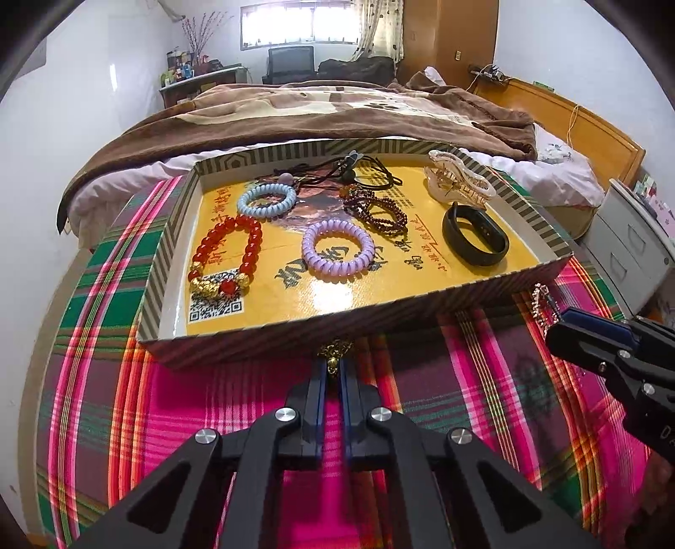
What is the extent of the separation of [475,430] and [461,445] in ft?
0.22

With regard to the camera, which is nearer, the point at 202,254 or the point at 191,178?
the point at 202,254

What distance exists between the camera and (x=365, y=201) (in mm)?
222

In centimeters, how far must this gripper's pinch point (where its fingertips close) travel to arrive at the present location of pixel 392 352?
3.4

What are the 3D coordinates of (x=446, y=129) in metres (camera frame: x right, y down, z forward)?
(0.380, -0.565, 0.691)

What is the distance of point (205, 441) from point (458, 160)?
31.6 centimetres

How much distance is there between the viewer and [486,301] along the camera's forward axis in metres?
0.16

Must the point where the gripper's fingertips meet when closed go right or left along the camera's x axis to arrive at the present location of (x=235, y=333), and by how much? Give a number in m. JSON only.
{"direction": "left", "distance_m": 0.044}

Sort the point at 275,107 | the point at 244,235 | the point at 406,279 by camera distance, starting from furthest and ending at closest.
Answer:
the point at 275,107, the point at 244,235, the point at 406,279

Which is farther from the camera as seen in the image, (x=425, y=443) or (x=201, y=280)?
(x=201, y=280)

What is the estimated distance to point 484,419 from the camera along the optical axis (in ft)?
0.37

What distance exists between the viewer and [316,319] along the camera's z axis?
0.12m

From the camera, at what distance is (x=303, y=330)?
0.393ft

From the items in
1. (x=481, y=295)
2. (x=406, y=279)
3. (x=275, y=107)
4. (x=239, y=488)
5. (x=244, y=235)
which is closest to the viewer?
(x=239, y=488)

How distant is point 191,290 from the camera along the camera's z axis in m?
0.16

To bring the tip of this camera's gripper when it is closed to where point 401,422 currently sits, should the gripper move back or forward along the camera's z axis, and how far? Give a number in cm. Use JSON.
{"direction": "back", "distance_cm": 5.6}

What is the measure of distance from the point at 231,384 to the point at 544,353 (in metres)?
0.20

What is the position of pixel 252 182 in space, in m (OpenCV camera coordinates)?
(-0.090, -0.124, 0.256)

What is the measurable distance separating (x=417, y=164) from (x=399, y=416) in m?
0.32

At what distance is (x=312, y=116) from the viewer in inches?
24.71

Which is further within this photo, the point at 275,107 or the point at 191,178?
the point at 275,107

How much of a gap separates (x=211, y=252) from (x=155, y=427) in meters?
0.13

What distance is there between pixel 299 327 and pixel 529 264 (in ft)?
0.71

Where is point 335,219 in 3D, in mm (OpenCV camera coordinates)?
(1, -63, 208)

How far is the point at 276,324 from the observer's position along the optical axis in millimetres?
110

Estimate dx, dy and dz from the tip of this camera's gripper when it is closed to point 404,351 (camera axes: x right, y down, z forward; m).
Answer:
(0.040, -0.003, 0.010)

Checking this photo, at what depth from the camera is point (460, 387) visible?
126 millimetres
